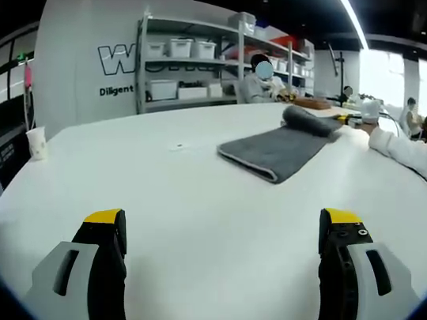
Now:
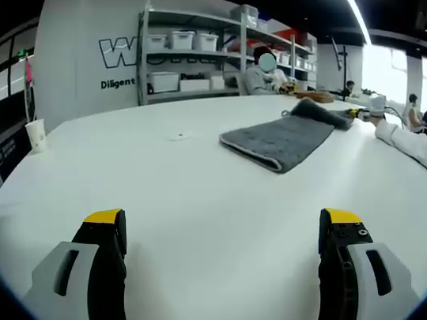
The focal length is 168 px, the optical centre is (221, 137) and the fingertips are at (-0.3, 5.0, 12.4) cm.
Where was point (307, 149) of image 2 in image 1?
[301, 160]
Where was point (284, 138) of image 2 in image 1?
[279, 149]
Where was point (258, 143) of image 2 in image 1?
[255, 154]
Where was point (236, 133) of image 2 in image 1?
[234, 144]
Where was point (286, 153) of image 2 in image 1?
[282, 164]
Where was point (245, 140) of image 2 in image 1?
[242, 151]
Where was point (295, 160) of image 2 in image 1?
[290, 171]
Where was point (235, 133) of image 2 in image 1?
[232, 144]
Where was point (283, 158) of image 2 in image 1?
[278, 168]
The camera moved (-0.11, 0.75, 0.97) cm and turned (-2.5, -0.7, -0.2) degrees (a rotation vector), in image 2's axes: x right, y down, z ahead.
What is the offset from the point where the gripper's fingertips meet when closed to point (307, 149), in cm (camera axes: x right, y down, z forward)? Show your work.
In image 1: (301, 160)
Lens distortion: too large to triangulate
Depth: about 29.5 cm
Right of the camera: about 16.5 cm
Down from the camera: about 2.3 cm
From the fingertips = (right, down, depth) - fingertips = (16.5, 2.3, 29.5) - (-0.3, 5.0, 12.4) = (16.8, -2.7, 17.1) cm
If I closed now, would that point be between the fingertips? no
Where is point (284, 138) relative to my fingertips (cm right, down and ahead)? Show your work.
In image 1: (279, 149)
Lens distortion: small
With the camera's turn undone = (279, 149) rotated by (2.5, 0.7, 0.2) degrees = (281, 142)
Shift in y = 142 - 138 = 4 px, too small to triangulate
Depth: about 34.2 cm
Right of the camera: about 13.4 cm
Down from the camera: about 0.1 cm
From the fingertips = (right, down, depth) - fingertips = (13.4, 0.1, 34.2) - (-0.3, 5.0, 12.4) = (13.7, -4.9, 21.8) cm
If I closed now, would that point be between the fingertips? no
